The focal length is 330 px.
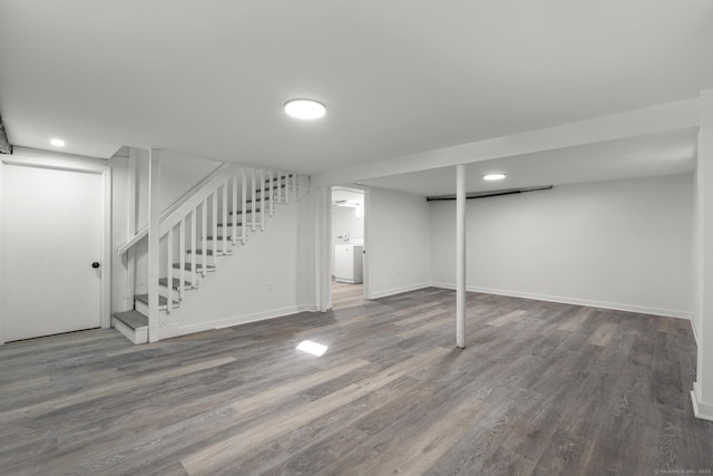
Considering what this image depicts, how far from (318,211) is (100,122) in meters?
3.19

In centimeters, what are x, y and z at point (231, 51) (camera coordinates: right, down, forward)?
(-72, -108, 189)

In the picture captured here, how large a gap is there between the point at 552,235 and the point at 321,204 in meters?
4.49

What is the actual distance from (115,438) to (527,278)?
6.82m

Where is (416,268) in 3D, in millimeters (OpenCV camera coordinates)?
(1437, 725, 7867)

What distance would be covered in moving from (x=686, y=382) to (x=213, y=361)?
438cm

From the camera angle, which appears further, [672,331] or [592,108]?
[672,331]

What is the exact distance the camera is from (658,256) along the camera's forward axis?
17.4 feet

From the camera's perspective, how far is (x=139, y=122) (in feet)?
9.99

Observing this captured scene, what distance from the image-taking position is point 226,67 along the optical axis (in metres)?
2.06

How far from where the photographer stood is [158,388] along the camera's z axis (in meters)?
2.74

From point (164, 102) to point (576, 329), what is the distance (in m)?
5.46

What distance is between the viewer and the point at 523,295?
22.0 feet

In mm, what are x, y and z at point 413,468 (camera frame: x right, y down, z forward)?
(316, 1272, 1800)

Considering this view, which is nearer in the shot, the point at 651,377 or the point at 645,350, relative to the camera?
the point at 651,377

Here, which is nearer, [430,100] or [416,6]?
[416,6]

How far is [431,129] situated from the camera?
3271mm

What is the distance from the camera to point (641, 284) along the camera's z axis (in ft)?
17.8

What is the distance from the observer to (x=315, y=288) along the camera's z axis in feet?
18.5

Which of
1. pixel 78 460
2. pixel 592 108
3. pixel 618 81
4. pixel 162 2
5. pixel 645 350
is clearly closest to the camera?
pixel 162 2

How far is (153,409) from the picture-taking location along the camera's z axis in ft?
7.91

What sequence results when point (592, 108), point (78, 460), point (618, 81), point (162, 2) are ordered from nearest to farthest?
point (162, 2) → point (78, 460) → point (618, 81) → point (592, 108)

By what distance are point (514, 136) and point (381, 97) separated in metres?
1.70
